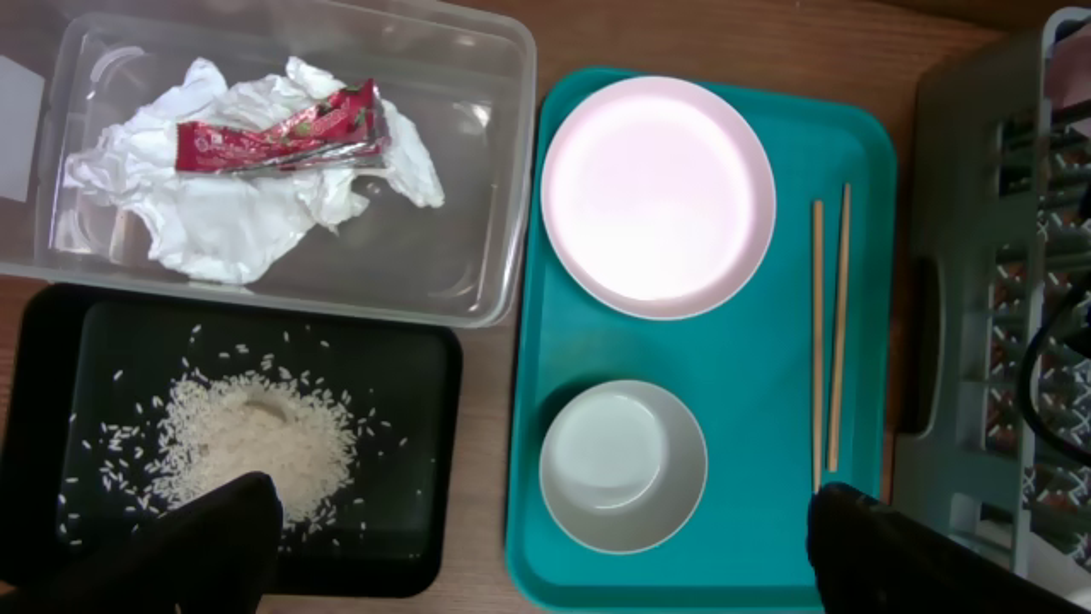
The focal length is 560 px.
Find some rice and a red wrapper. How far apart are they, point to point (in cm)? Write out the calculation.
Rice: pixel (256, 446), depth ~ 38.8 cm
Red wrapper: pixel (280, 139), depth ~ 35.7 cm
Gap across the image ~ 20.9 cm
Depth gap = 38.8 - 35.7 = 3.1 cm
Total distance = sqrt(gap across the image**2 + depth gap**2) = sqrt(20.9**2 + 3.1**2) = 21.1 cm
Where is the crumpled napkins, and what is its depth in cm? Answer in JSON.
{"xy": [222, 222], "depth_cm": 37.4}
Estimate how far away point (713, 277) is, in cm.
44.7
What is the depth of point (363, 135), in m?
0.365
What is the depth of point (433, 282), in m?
0.415
